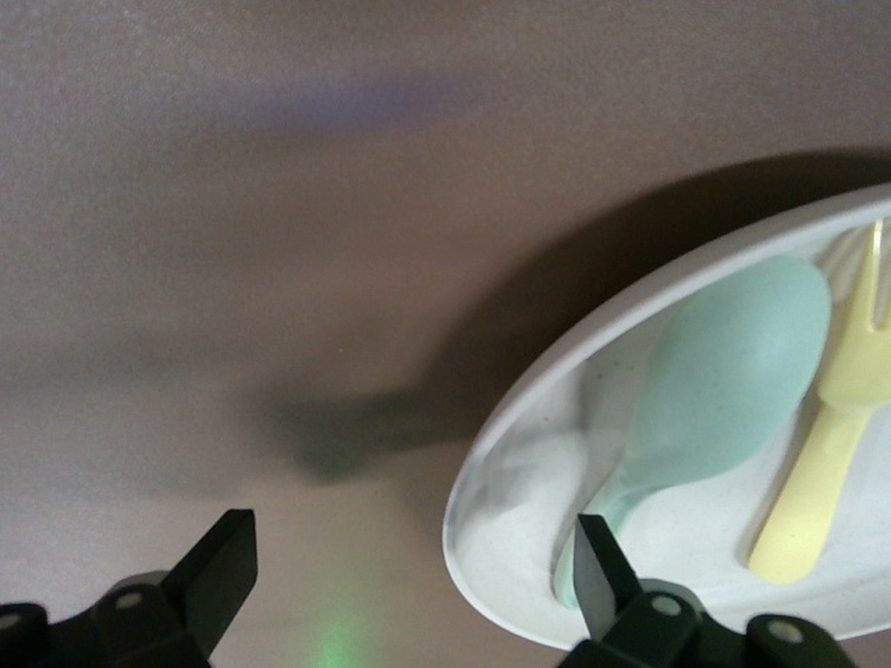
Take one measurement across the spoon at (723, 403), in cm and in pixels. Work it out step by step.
Real span ≈ 3.5 cm
Edge pixels: (649, 364), (776, 431)
Span in the image = sqrt((776 - 649)^2 + (431 - 364)^2) = 144 px
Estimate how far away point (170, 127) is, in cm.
9.8
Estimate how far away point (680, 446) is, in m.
0.131
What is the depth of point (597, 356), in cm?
13.2
